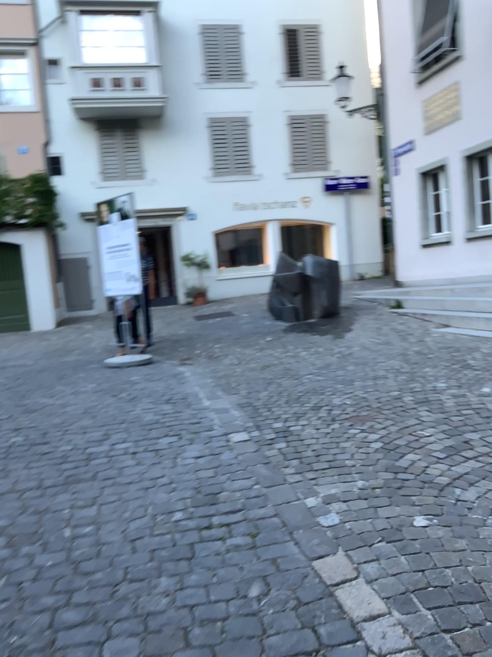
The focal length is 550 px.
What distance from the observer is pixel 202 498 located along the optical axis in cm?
302

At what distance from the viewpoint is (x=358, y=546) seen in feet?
7.72

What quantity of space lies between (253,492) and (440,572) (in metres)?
1.14

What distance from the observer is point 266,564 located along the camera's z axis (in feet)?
7.58

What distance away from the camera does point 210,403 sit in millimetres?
4965

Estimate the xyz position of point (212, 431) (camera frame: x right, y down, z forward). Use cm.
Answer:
(-24, 83, 417)

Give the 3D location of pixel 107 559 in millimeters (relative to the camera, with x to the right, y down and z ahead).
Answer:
(-615, 1066, 2467)

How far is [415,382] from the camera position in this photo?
15.5 feet

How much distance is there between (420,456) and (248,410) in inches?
67.7

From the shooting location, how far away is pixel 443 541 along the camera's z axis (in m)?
2.32

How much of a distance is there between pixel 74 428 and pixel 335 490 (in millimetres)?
2438

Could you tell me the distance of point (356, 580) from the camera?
6.98 feet

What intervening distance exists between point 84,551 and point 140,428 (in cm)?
183

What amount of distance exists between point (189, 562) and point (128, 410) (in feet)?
8.71

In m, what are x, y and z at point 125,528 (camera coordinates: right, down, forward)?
(-0.60, 1.03, 2.75)

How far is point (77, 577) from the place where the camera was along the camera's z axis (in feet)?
7.68

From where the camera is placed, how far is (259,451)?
3.64 meters
